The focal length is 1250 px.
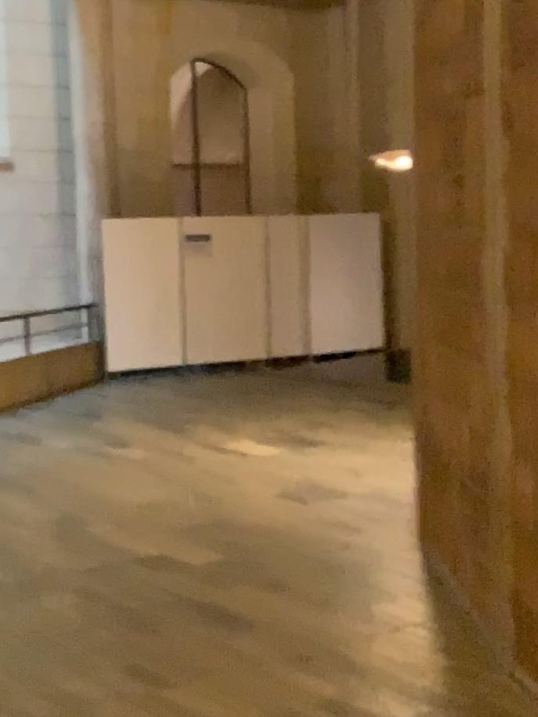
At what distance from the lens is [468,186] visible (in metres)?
4.66

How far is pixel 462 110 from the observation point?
4.63 m

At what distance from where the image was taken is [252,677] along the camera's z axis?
4450 millimetres

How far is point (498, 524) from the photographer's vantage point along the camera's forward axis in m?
4.54

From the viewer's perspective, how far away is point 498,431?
4.52 m
